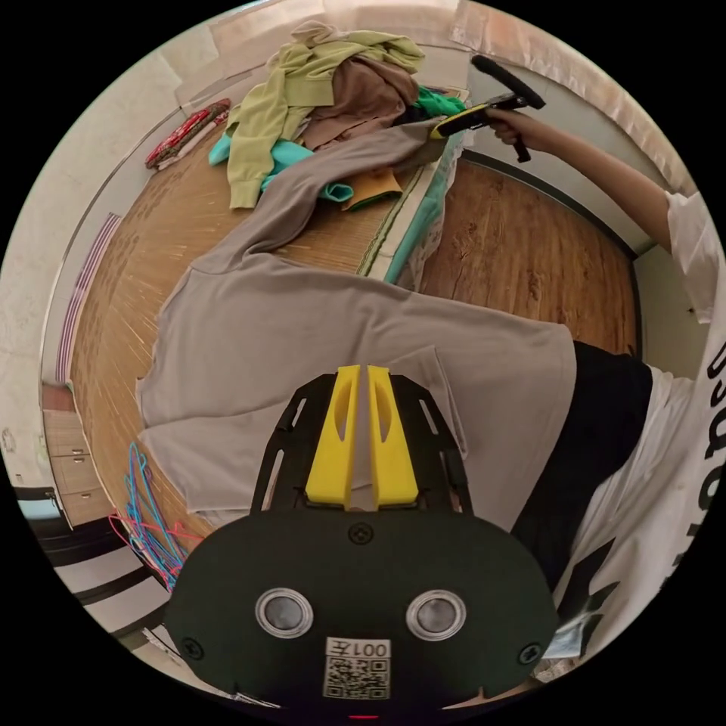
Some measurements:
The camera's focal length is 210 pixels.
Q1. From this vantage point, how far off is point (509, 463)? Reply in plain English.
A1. It's roughly 6.1 in from the lens.

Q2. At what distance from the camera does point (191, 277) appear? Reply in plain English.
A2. Roughly 11.8 in.

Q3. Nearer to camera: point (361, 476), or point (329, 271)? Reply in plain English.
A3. Looks like point (361, 476).

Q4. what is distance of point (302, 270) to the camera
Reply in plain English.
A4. The depth is 10.0 in.

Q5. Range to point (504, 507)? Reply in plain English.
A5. 6.0 in or so.

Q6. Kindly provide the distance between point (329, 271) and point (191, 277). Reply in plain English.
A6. 11.6 in

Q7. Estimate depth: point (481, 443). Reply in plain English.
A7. 6.7 in from the camera.

